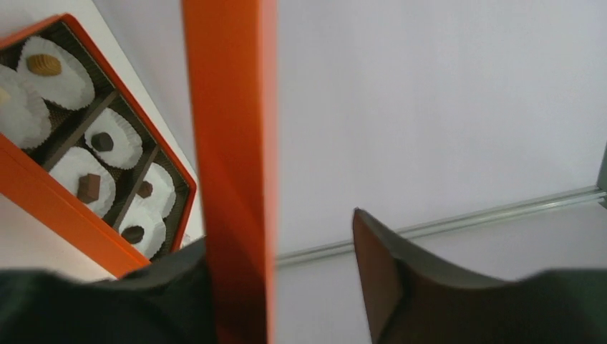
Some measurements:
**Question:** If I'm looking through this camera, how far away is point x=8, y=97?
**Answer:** Roughly 32.2cm

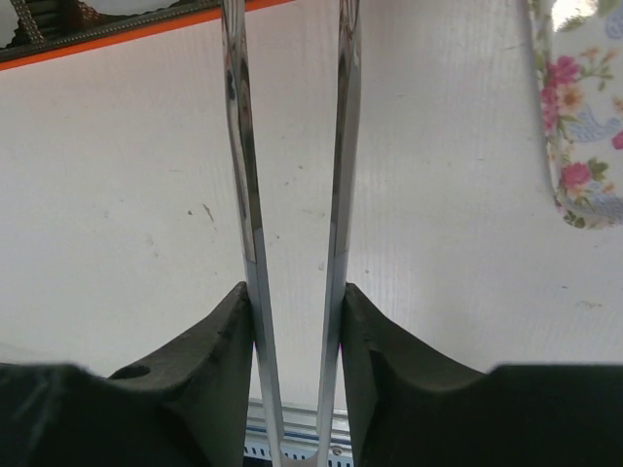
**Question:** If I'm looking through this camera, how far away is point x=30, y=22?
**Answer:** Roughly 22.2cm

